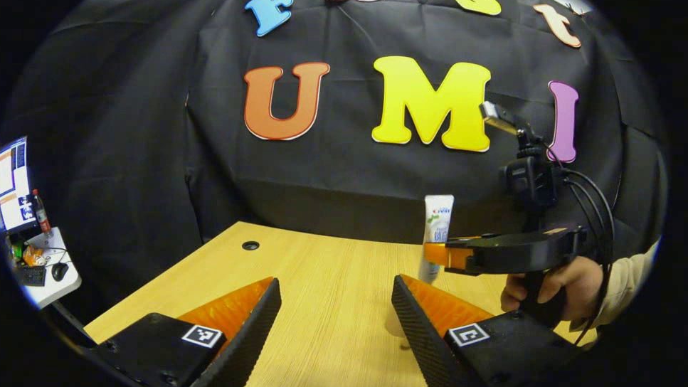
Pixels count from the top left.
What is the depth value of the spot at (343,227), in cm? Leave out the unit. 63.0
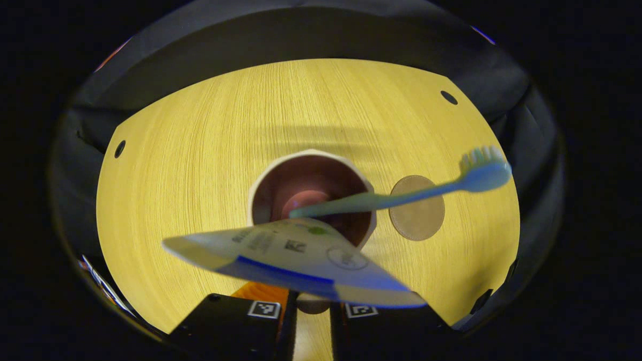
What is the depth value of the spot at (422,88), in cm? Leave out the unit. 29.6
